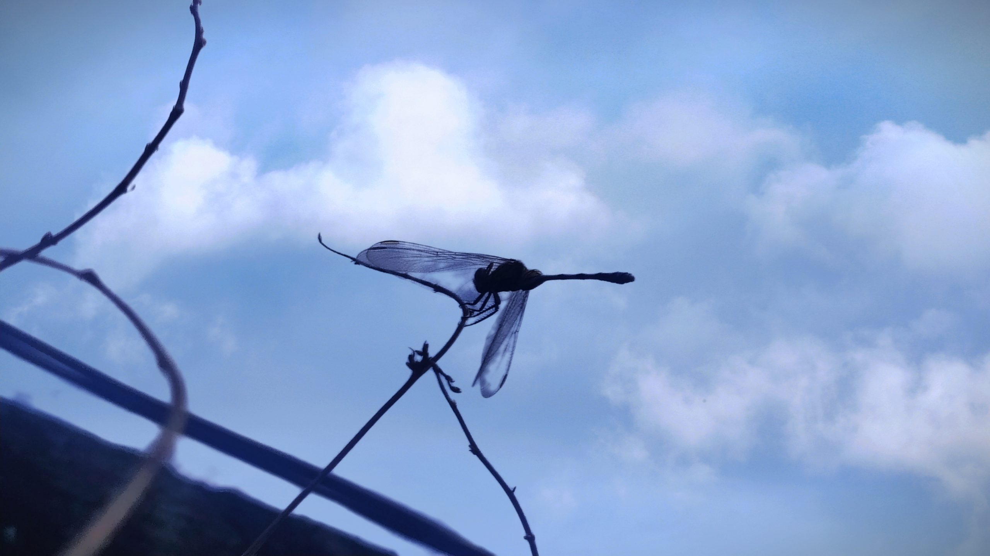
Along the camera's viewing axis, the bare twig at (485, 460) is 20 centimeters out.
